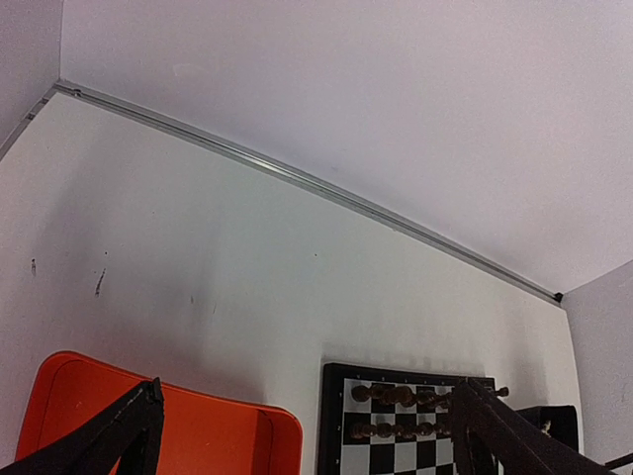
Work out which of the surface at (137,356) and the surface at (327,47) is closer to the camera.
surface at (137,356)
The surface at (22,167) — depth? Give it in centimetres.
24
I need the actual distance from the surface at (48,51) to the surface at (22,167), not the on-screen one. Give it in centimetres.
14
